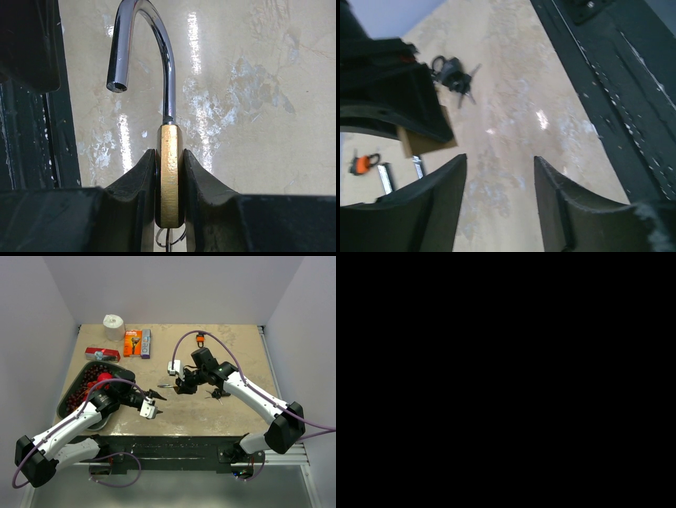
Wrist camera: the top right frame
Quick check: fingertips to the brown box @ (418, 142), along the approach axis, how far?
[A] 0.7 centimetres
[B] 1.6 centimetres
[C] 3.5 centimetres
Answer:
[C]
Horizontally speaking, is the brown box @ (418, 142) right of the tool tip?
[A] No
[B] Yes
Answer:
[A]
